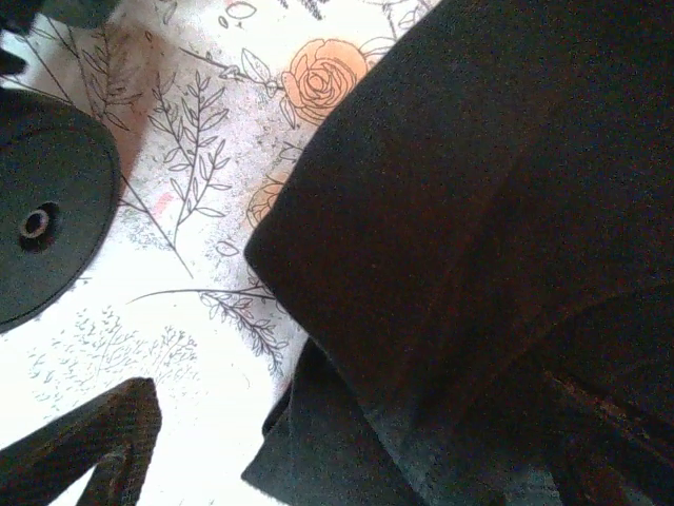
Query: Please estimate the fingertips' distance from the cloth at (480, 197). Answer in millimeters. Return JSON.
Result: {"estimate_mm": 67}
